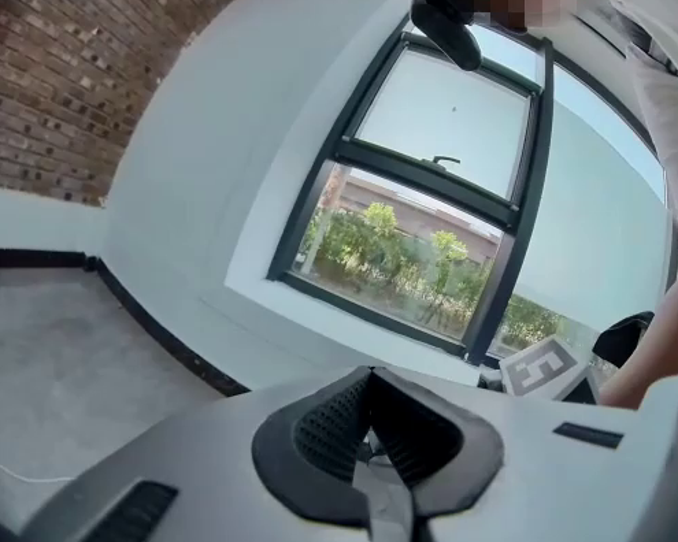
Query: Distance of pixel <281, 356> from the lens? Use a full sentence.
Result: From the lens, pixel <281, 356> is about 585 millimetres away.
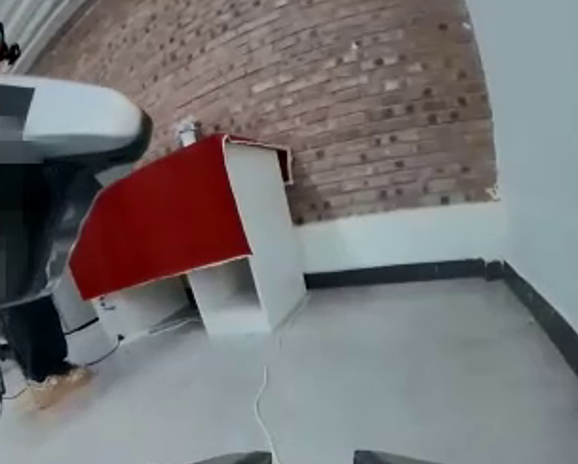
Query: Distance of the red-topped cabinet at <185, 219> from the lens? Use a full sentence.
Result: From the lens, the red-topped cabinet at <185, 219> is about 1006 millimetres away.
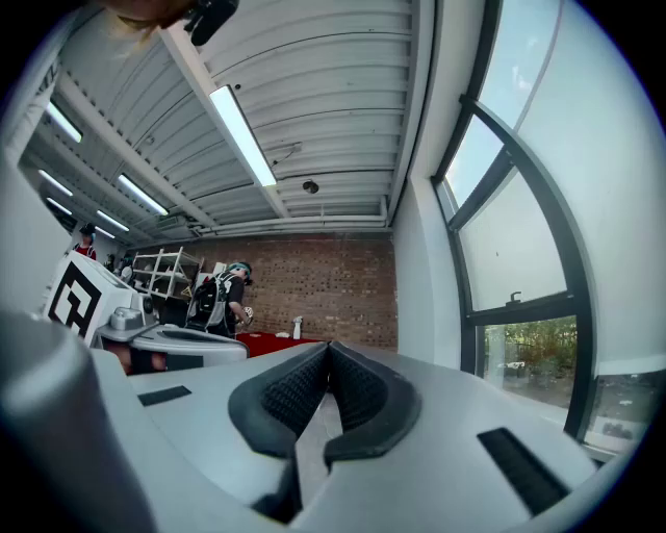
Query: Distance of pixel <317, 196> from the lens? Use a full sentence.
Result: From the lens, pixel <317, 196> is about 2444 millimetres away.
